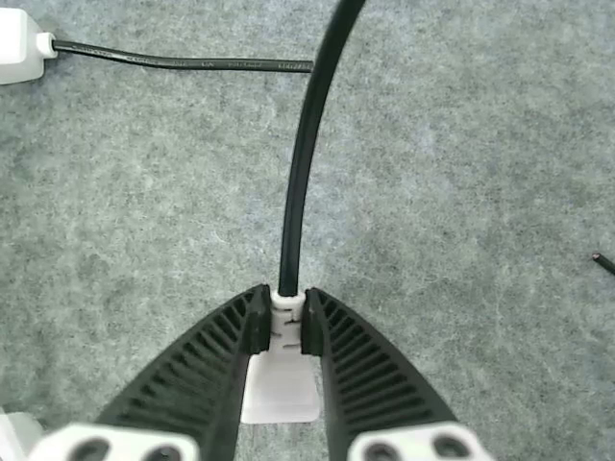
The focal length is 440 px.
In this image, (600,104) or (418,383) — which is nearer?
(418,383)

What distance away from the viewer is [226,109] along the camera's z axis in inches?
8.54

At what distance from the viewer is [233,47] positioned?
0.22 meters

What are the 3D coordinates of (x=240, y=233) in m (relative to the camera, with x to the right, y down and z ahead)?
(-0.030, 0.003, 0.206)

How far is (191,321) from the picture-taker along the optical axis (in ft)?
0.66

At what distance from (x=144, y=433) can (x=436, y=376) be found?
148 millimetres

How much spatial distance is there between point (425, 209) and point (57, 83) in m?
0.20

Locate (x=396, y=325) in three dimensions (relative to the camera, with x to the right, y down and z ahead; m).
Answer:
(0.042, 0.044, 0.196)

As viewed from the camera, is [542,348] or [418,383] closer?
[418,383]

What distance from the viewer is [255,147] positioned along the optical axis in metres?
0.21

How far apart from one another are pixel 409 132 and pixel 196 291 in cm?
12.7

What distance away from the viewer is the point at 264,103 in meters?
0.22

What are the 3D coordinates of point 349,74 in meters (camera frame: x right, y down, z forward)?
(0.023, -0.076, 0.218)

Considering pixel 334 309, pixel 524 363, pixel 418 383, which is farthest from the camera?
pixel 524 363

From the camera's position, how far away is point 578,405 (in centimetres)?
18.8

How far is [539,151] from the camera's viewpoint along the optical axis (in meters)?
0.21

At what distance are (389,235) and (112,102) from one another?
152 millimetres

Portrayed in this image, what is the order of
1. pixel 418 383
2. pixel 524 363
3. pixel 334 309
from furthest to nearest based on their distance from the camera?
pixel 524 363 → pixel 334 309 → pixel 418 383

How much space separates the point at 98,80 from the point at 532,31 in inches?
8.67

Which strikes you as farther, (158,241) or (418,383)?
(158,241)

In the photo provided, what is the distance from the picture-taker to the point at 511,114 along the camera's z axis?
21.1 centimetres

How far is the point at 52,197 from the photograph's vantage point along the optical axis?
213mm

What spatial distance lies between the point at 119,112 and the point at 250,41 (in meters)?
0.07
